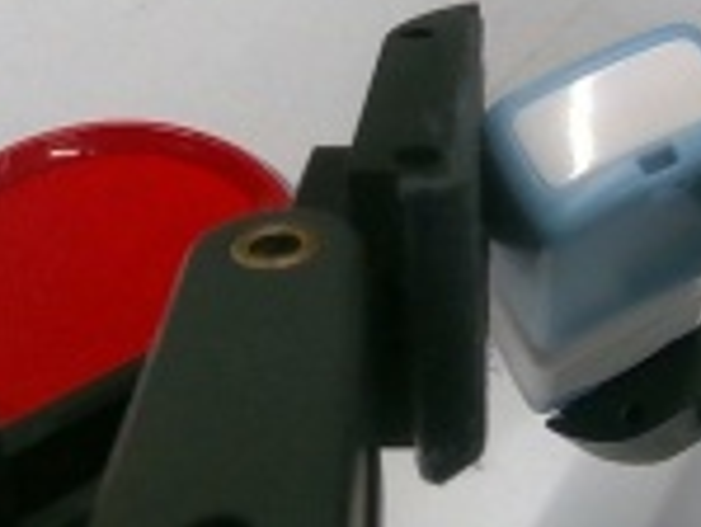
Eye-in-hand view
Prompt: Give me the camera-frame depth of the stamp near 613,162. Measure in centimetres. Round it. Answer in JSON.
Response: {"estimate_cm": 9}

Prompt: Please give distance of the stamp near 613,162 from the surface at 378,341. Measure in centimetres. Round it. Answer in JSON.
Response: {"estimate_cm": 3}

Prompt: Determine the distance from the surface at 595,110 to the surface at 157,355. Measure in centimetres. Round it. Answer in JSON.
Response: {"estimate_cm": 5}

